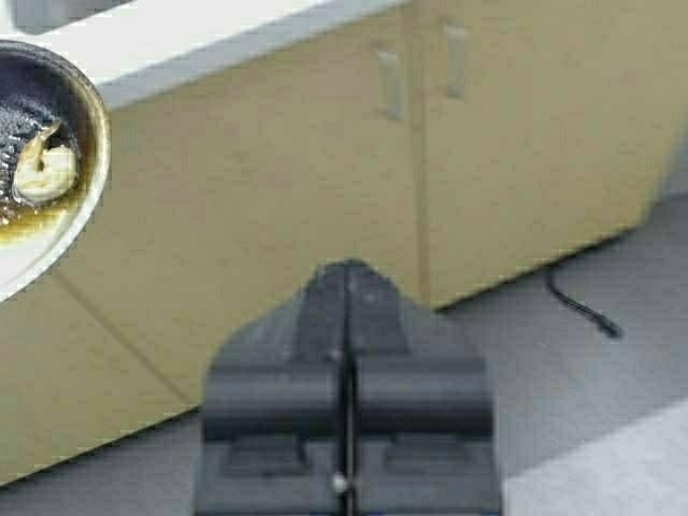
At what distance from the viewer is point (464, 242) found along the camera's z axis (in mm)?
1052

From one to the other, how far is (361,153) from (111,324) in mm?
400

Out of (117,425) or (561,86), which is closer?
(561,86)

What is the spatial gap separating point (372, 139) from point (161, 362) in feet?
1.65

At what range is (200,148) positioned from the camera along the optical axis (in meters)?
0.69

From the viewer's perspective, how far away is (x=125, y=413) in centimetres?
113.0

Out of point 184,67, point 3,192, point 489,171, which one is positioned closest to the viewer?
point 3,192

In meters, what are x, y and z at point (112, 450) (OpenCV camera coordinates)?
(-0.487, 0.392, 1.280)

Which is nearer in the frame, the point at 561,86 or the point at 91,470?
the point at 561,86

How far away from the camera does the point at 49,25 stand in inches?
25.13

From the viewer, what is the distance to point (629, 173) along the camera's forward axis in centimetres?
106.1

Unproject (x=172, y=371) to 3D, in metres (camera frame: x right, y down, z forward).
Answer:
(-0.310, 0.201, 1.061)

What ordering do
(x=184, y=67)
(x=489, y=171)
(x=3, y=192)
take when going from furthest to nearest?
1. (x=489, y=171)
2. (x=184, y=67)
3. (x=3, y=192)

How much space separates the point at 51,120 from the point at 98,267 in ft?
1.26

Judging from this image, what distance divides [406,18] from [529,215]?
49.1 centimetres

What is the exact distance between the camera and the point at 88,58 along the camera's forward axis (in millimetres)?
591

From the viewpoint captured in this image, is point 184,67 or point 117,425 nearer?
point 184,67

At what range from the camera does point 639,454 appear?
1161 millimetres

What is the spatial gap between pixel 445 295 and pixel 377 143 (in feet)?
1.54

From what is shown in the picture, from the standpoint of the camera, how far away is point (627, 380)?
1227 millimetres

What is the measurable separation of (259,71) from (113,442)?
0.93 metres

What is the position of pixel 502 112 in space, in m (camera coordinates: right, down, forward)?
(0.150, -0.151, 0.808)

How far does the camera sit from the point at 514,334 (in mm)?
1290
